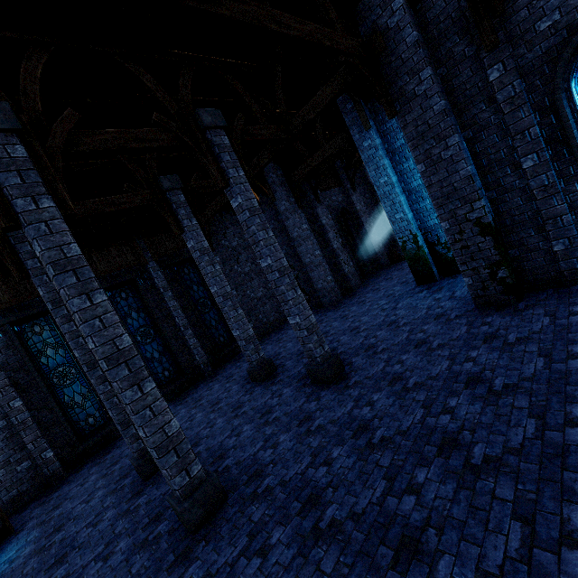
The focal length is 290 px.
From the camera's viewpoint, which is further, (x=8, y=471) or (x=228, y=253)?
(x=228, y=253)

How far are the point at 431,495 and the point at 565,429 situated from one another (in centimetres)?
182

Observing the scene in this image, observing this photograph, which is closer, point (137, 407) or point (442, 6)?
point (137, 407)

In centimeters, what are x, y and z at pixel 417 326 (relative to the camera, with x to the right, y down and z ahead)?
(363, 106, 816)

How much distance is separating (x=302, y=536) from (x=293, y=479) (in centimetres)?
103

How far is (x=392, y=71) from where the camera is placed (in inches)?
264

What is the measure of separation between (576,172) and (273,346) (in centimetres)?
1102

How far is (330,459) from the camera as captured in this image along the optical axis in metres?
4.84

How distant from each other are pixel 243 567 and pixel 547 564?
3307mm

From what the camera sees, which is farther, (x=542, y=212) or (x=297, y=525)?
(x=542, y=212)

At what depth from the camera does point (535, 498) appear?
2.98m

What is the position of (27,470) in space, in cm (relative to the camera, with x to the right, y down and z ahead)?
(-825, 571, 912)

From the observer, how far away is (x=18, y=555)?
6414 millimetres

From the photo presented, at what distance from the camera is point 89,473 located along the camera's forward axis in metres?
8.96

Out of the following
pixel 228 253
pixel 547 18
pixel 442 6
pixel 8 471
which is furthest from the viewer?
pixel 228 253

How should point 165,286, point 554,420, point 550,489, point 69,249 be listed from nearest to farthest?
point 550,489 < point 554,420 < point 69,249 < point 165,286

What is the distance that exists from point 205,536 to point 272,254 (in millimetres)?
5456

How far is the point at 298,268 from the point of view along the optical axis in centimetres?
1620

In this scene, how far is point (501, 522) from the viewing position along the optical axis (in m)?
2.91

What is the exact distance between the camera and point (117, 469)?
8.33 metres

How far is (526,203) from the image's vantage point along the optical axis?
6.45 metres

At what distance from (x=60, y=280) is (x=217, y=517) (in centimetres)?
452

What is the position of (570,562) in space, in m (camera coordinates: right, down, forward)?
(2.37, 2.30, 2.43)
